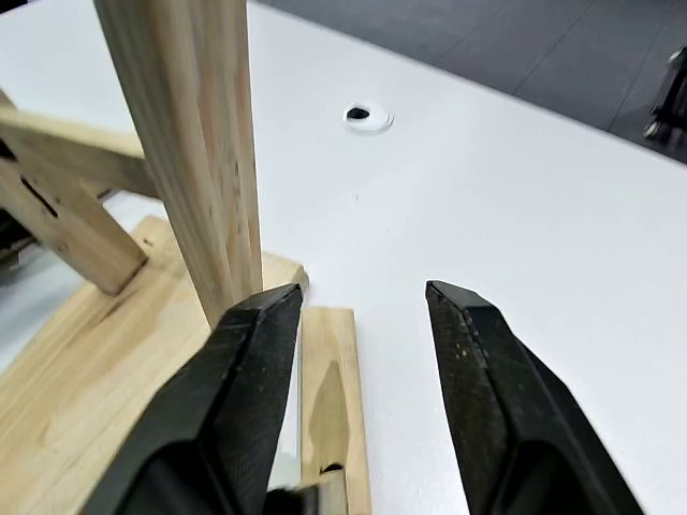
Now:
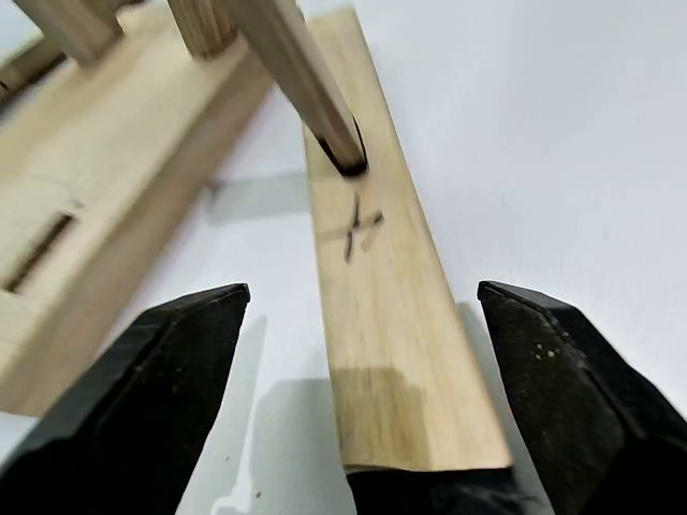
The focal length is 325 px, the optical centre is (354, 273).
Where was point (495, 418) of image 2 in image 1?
out of view
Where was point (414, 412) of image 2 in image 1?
out of view
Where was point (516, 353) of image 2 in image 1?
on the gripper
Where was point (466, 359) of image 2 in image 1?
out of view
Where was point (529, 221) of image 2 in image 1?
out of view
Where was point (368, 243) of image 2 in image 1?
out of view
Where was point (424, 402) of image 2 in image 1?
out of view
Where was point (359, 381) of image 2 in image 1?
out of view
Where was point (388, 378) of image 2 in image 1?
out of view
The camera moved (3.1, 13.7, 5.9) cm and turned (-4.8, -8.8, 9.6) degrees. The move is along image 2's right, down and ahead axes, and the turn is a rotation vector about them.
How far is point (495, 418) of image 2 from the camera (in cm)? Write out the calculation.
Match in image 1: out of view, so can't triangulate
Depth by eye ≈ 7.0 cm
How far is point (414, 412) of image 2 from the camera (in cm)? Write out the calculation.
Match in image 1: out of view, so can't triangulate
Depth by eye ≈ 7.2 cm
